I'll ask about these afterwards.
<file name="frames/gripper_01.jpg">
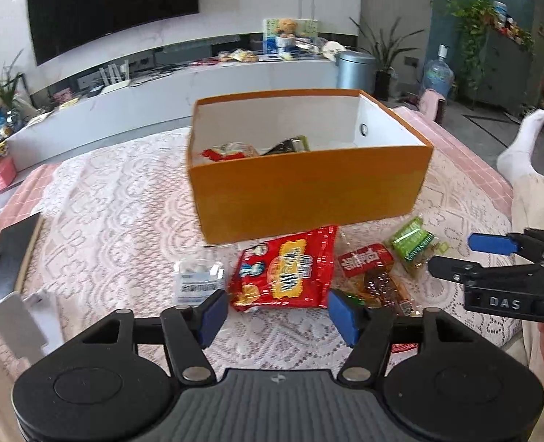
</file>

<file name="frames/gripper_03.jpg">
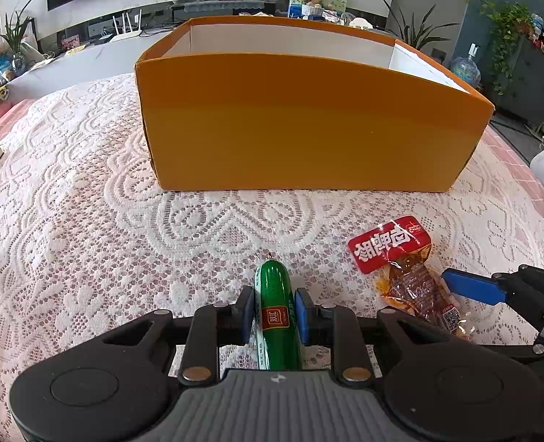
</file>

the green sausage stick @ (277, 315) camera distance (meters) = 0.13
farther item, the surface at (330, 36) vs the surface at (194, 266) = surface at (330, 36)
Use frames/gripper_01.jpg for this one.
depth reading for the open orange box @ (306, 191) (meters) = 0.29
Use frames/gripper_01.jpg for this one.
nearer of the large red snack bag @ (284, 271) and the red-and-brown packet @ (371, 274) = large red snack bag
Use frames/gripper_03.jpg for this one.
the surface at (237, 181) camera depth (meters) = 0.22
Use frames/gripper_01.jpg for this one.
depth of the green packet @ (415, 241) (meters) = 0.28
